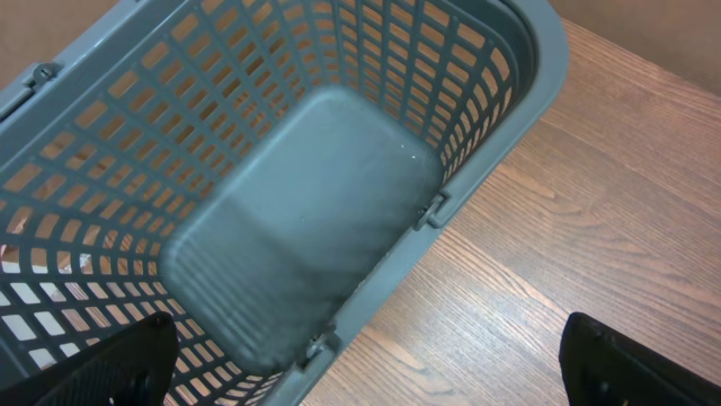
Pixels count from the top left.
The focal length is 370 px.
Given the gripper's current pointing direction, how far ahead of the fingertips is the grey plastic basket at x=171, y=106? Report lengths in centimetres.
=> roughly 27cm
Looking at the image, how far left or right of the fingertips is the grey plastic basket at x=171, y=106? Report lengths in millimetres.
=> left: 176mm
